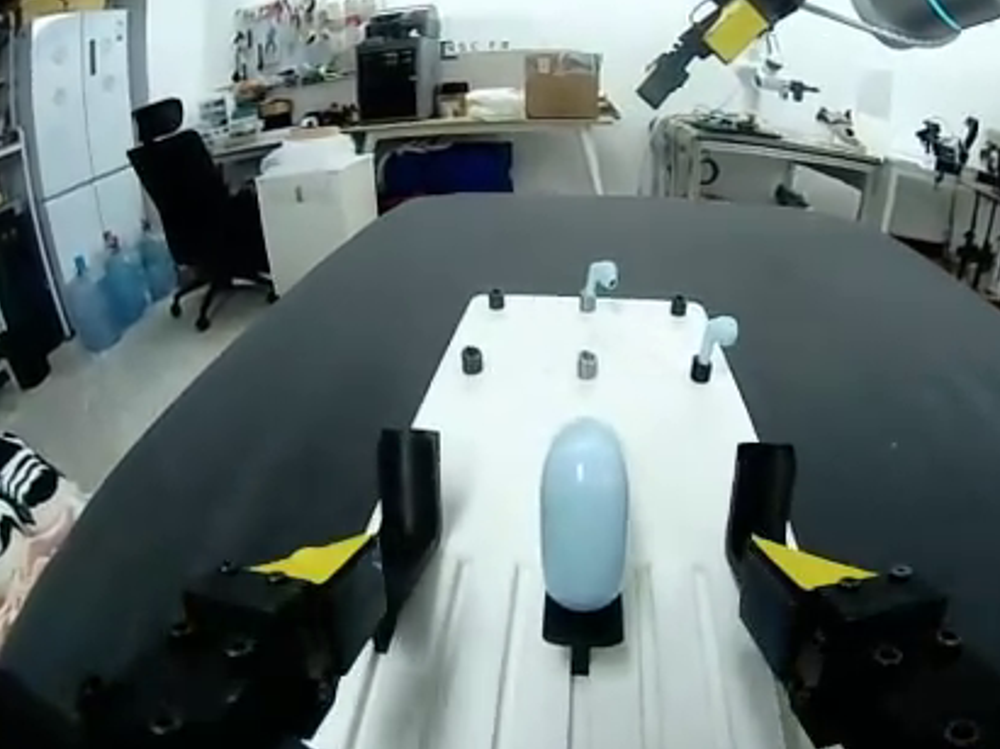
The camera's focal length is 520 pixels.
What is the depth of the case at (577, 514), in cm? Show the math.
Real size ≈ 2.1 cm
Edges: (541, 514), (626, 514)
Size in the image = 626 - 541 = 85 px
Depth = focal length × real size / size in the image = 520 × 2.1 / 85 = 12.8 cm
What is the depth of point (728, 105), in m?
2.657
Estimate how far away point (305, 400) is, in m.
0.258
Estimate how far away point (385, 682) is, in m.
0.121
